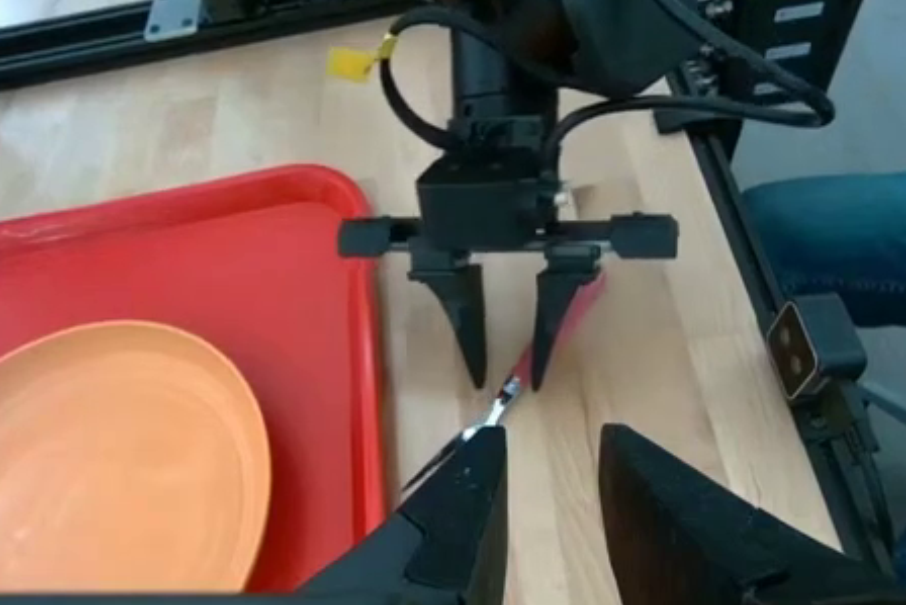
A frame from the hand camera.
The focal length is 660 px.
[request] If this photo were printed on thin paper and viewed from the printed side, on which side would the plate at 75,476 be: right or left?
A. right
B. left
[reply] B. left
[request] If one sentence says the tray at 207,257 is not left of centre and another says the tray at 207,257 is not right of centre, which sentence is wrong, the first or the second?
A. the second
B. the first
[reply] B. the first
